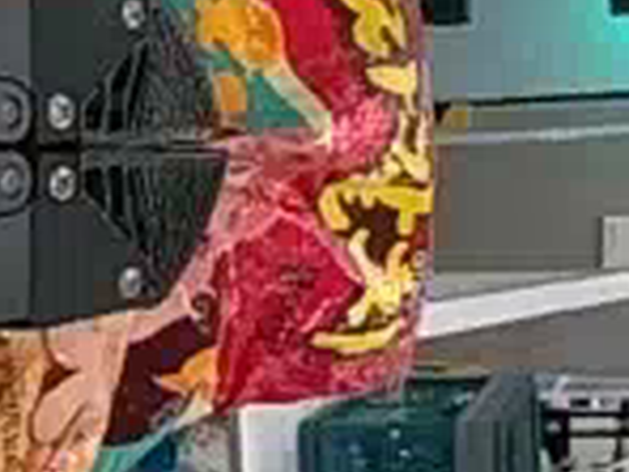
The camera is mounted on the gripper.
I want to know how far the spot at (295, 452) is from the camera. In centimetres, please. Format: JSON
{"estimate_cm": 116.0}
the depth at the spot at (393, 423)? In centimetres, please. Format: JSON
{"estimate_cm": 112.7}
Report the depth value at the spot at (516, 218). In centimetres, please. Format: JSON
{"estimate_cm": 216.1}
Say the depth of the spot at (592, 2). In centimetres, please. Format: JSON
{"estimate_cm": 205.5}
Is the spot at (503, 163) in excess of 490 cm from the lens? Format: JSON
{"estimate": false}
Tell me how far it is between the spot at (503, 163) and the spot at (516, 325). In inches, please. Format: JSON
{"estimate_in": 15.2}
